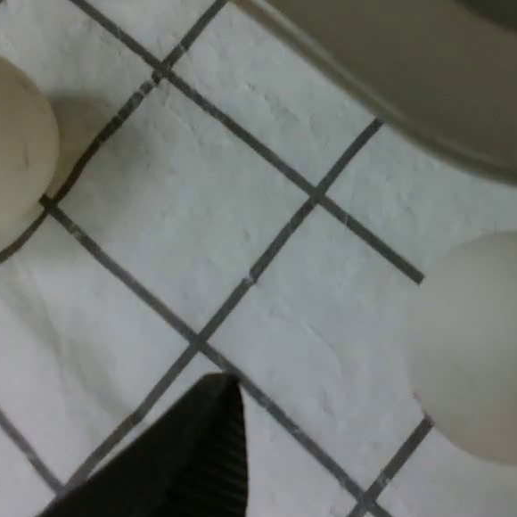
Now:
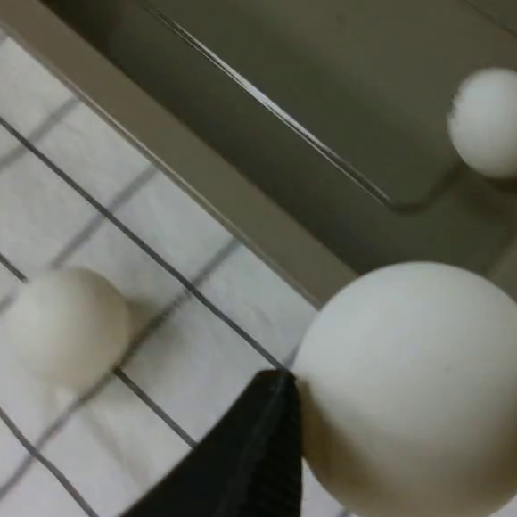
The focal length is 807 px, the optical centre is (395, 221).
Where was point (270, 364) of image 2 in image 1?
[295, 185]
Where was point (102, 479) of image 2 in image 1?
[29, 378]
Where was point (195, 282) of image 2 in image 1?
[170, 59]
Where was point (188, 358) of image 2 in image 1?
[162, 184]
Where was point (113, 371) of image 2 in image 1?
[47, 207]
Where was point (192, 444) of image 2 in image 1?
[172, 323]
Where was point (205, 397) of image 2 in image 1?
[191, 242]
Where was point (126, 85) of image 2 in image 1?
out of view
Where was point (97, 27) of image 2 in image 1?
out of view
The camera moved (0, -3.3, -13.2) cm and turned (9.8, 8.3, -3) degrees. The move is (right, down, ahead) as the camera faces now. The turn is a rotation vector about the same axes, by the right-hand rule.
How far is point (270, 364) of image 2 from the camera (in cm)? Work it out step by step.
Match in image 1: (295, 185)
Lens distortion: small
Corrected for the turn = (295, 185) rotated by (-9.8, -8.3, 3) degrees = (170, 316)
Disparity in x = 170 − 270 = -100 px
Pixels from centre = 170 − 395 = -225 px
Depth = (focal length × move right − pixels from centre × move ahead) ÷ disparity = (807 × 0 − (-225) × (-13.2)) ÷ (-100) = (0 − 2970) ÷ (-100) = -2970 ÷ (-100) = 29.7 cm
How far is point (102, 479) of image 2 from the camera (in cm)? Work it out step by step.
Match in image 1: (29, 378)
Lens distortion: small
Corrected for the turn = (29, 378) rotated by (-9.8, -8.3, 3) degrees = (-160, 522)
Disparity in x = -160 − 102 = -262 px
Pixels from centre = -160 − 395 = -555 px
Depth = (focal length × move right − pixels from centre × move ahead) ÷ disparity = (807 × 0 − (-555) × (-13.2)) ÷ (-262) = (0 − 7326) ÷ (-262) = -7326 ÷ (-262) = 28.0 cm
